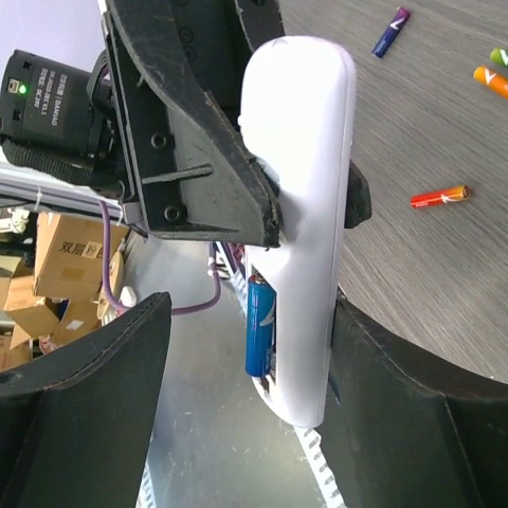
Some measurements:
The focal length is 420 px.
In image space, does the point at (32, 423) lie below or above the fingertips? below
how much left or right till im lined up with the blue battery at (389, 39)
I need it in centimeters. 12.1 cm right
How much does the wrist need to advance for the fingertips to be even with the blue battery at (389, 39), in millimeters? roughly 301 mm
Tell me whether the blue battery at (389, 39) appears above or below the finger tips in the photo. above
